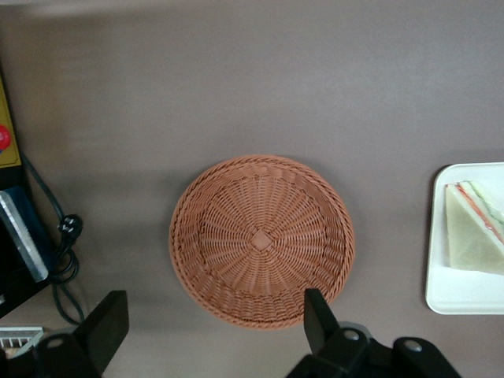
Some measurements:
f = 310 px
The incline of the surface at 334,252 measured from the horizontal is 54°.
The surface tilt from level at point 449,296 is 1°.
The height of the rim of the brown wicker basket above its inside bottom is 4.4 centimeters.
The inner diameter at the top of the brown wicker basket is 27.3 centimeters.
